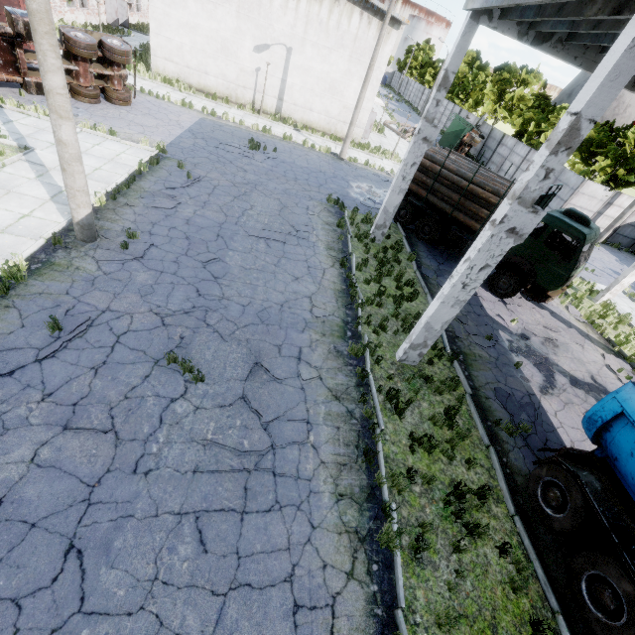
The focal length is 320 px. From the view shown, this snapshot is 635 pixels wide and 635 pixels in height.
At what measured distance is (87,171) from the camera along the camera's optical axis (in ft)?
38.1

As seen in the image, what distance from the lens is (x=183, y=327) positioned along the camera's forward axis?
7766 mm

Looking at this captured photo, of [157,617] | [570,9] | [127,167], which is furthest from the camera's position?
[127,167]

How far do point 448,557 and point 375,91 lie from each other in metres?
28.4

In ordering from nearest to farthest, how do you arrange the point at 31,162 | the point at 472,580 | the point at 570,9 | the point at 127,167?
the point at 472,580 → the point at 570,9 → the point at 31,162 → the point at 127,167

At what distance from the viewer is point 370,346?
29.1ft

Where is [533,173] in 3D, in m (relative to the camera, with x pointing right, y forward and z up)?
(3.83, 5.64, 2.56)

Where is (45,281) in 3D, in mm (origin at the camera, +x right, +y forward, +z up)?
(-6491, 7566, 863)

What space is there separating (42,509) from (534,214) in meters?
9.63

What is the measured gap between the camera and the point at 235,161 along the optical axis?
16406 millimetres

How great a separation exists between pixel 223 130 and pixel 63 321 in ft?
54.4

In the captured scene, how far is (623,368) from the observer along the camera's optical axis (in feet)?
41.5

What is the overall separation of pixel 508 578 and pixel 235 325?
25.1ft

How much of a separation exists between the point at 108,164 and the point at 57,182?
2.41 m

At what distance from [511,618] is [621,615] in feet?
5.88

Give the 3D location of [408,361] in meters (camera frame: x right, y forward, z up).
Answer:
(2.60, 9.11, -1.27)

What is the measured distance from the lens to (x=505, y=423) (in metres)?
8.62

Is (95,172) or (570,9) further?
(95,172)

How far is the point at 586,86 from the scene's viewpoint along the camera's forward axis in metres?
4.95

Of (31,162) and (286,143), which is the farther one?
(286,143)

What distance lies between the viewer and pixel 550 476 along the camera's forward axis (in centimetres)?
675

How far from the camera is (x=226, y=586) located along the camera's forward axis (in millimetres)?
4633
